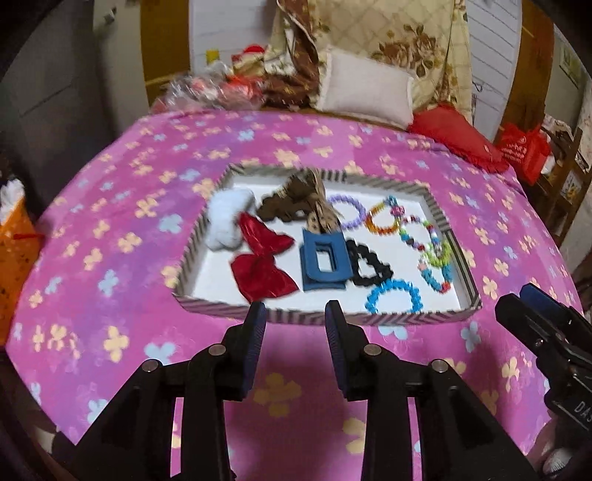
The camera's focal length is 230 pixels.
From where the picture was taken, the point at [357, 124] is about 58.8 cm away.
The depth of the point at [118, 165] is 41.8 cm.
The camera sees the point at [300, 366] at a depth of 18.9 cm.
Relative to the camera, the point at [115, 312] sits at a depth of 19.9 cm.
